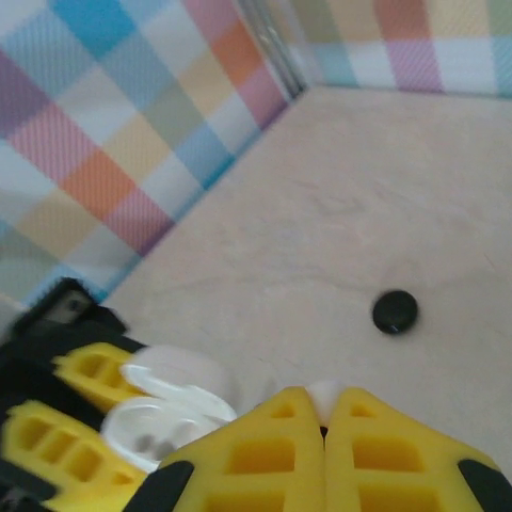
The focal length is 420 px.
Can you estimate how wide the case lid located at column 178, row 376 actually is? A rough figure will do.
18mm.

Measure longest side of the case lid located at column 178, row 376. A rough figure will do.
42mm.

